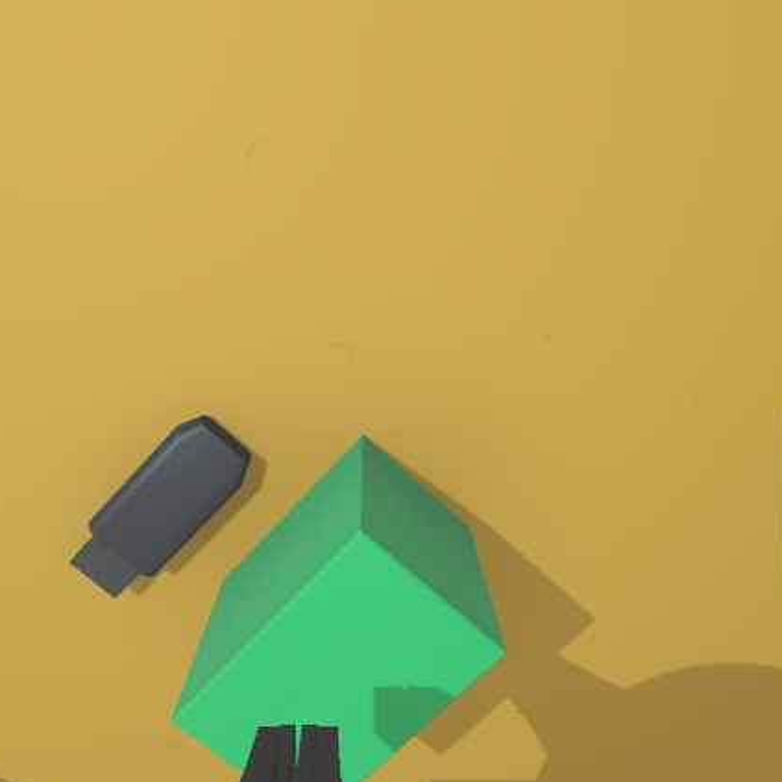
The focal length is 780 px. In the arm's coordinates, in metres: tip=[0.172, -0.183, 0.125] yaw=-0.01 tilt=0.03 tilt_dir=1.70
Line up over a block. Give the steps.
Block: pixel (344, 622)
Spot straight below the gripper: (312, 641)
Error right in the image ≈ 0.006 m
Error up in the image ≈ 0.004 m
Image right, in the arm's axes = (cos(yaw), sin(yaw)) = (cos(-0.01), sin(-0.01)) = (1.000, -0.010)
Image up, in the arm's axes = (-sin(yaw), cos(yaw)) = (0.010, 1.000)
Move = error right × image right + error up × image up = 0.006 × (1.000, -0.010) + 0.004 × (0.010, 1.000) = (0.006, 0.004) m
New position = tip + move = (0.172, -0.183) + (0.006, 0.004) = (0.178, -0.179) m
Length of the move = √(0.006² + 0.004²) = 0.007 m
Lined up before moving (within 0.02 m)? 0.007 < 0.02, so yes
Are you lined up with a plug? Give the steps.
Plug: pixel (163, 505)
Spot straight below the gripper: (312, 641)
Error right in the image ≈ -0.037 m
Error up in the image ≈ 0.007 m
Image right, in the arm's axes = (cos(yaw), sin(yaw)) = (cos(-0.01), sin(-0.01)) = (1.000, -0.010)
Image up, in the arm's axes = (-sin(yaw), cos(yaw)) = (0.010, 1.000)
Move = error right × image right + error up × image up = -0.037 × (1.000, -0.010) + 0.007 × (0.010, 1.000) = (-0.037, 0.007) m
New position = tip + move = (0.172, -0.183) + (-0.037, 0.007) = (0.135, -0.176) m
Length of the move = √((-0.037)² + 0.007²) = 0.038 m
Lined up (within 0.02 m)? 0.038 ≥ 0.02, so no
